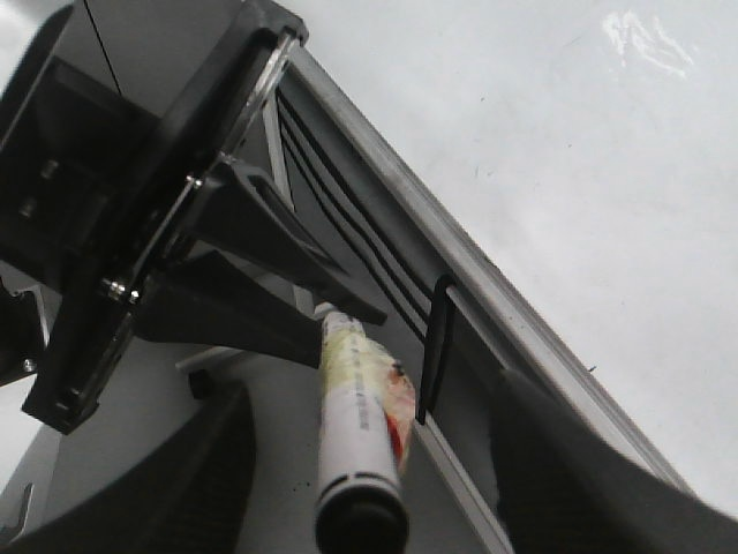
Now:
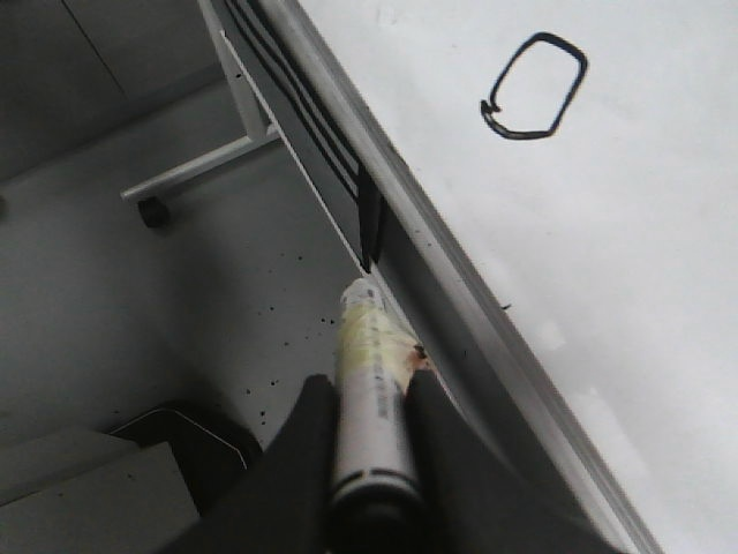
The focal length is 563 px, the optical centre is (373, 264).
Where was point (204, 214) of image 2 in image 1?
[249, 387]
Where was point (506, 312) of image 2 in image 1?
[592, 373]
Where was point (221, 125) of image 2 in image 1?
hidden
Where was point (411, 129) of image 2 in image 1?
[503, 244]
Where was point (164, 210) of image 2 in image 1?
[211, 383]
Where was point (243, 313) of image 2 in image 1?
[279, 489]
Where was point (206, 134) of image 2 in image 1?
hidden
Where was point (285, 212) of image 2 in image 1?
hidden
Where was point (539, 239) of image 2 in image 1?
[614, 310]
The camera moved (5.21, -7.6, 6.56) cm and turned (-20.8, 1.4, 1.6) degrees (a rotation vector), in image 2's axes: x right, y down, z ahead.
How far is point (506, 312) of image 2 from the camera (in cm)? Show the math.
Same point in image 1: (592, 373)
Lens distortion: small
Corrected for the turn = (592, 373) rotated by (20.8, -1.4, -1.6) degrees = (576, 160)
Shift in y = 160 - 312 = -152 px
Pixels from centre = 160 - 264 = -104 px
Depth = (focal length * move down - pixels from centre * move ahead) / shift = (563 * (-7.6) - (-104) * 6.56) / (-152) = (-4278.8 - (-682.24)) / (-152) = -3596.56 / (-152) = 23.7 cm
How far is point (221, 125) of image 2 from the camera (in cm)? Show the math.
Same point in image 1: hidden, so can't triangulate
Estimated depth ~ 126.6 cm
